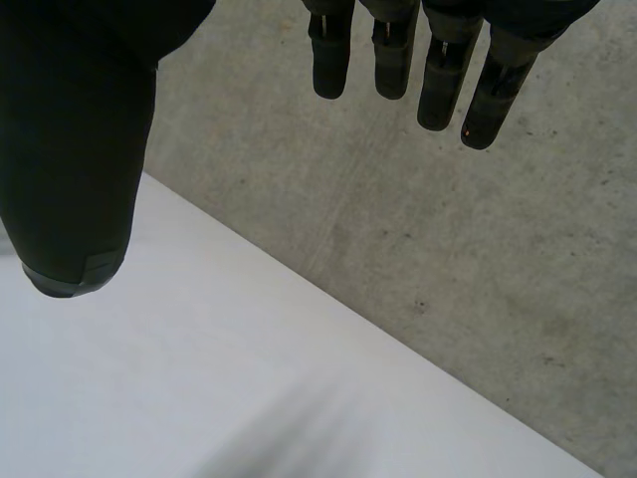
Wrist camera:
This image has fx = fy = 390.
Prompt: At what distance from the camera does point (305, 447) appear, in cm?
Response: 35.7 centimeters

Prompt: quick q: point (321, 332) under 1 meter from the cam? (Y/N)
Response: Y

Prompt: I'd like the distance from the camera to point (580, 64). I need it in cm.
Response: 54.7 centimeters

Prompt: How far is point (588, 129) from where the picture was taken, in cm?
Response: 54.8 centimeters

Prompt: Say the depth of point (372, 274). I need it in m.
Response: 0.697 meters

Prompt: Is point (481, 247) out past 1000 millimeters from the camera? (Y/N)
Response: N

